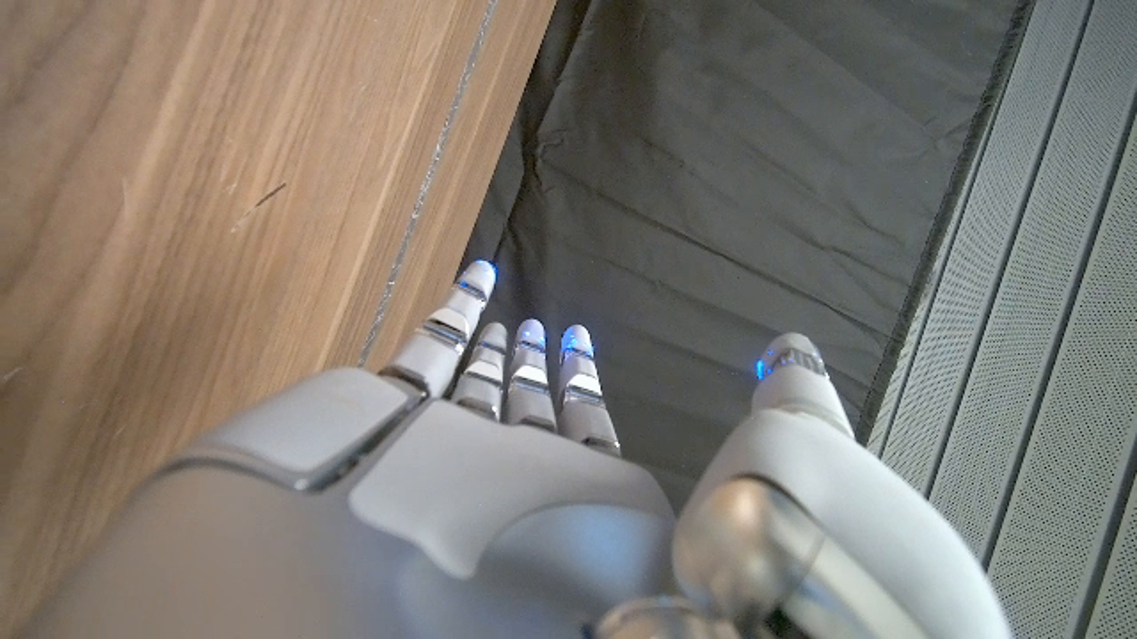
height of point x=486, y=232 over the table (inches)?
0.8 in
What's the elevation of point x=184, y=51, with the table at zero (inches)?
0.0 in
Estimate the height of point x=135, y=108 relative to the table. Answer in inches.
0.0 in
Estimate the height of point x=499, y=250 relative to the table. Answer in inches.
2.0 in
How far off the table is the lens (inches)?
5.7 in
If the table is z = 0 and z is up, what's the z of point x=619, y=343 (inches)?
11.6 in
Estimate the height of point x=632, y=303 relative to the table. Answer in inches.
11.6 in
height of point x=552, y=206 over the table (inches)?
4.3 in
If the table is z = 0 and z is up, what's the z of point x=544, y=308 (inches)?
6.0 in
